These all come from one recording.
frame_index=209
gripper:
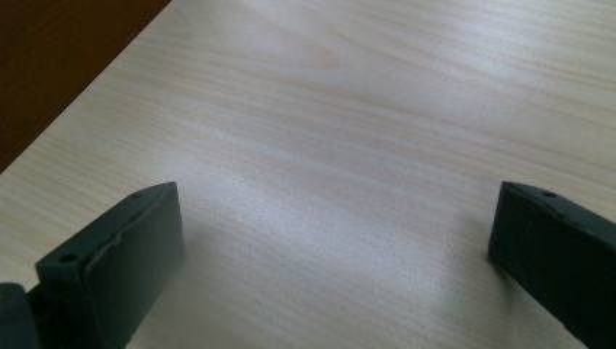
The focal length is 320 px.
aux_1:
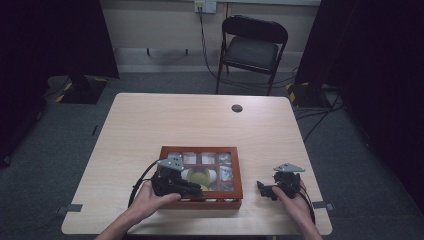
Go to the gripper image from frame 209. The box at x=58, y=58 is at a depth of 11.3cm.
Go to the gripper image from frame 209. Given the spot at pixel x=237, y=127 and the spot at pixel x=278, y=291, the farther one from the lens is the spot at pixel x=237, y=127.
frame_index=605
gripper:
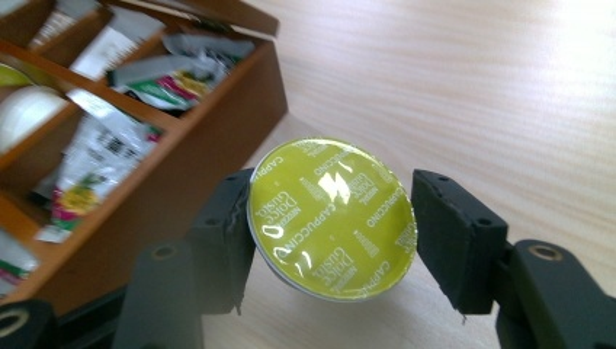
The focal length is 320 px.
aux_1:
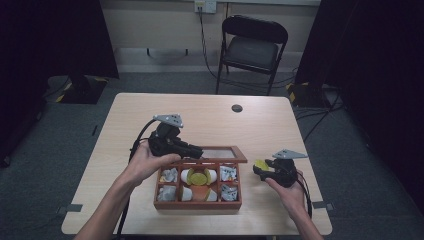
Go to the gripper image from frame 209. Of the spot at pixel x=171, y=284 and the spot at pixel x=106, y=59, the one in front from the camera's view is the spot at pixel x=171, y=284.
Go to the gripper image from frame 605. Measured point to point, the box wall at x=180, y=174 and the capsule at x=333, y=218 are 8.4cm apart.
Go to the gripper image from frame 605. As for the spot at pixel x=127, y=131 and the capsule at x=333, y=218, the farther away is the spot at pixel x=127, y=131.
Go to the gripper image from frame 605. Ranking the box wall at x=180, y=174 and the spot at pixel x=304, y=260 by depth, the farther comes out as the box wall at x=180, y=174.
